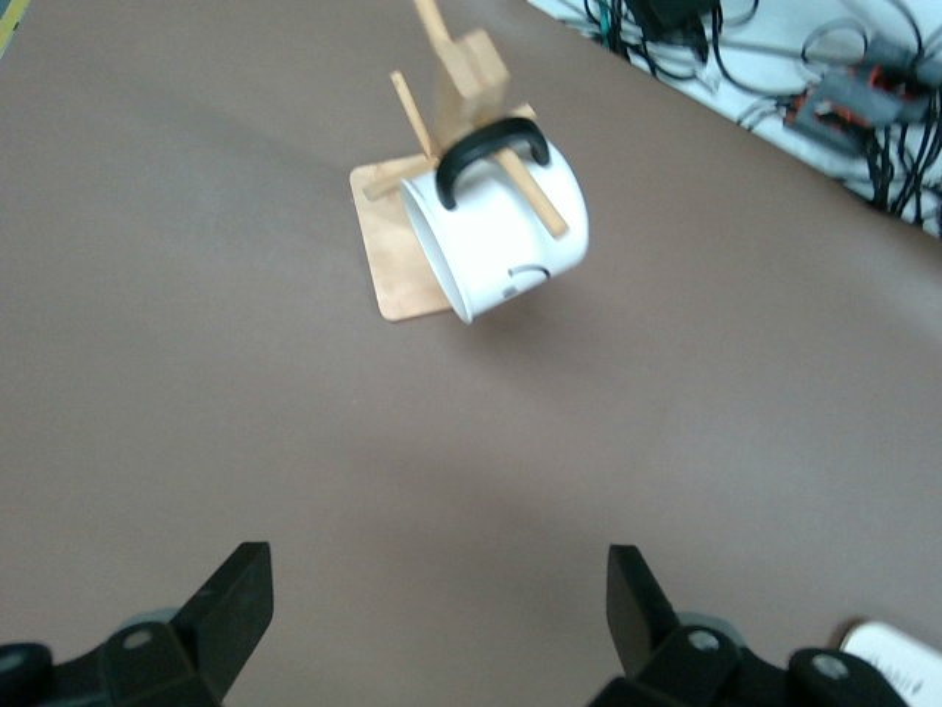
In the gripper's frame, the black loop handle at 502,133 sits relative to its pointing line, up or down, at 16.4 centimetres up.
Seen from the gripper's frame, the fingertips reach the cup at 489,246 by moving 1.8 centimetres to the right, 11.1 centimetres up and 16.2 centimetres forward.
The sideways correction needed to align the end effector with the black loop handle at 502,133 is 2.3 centimetres to the right.
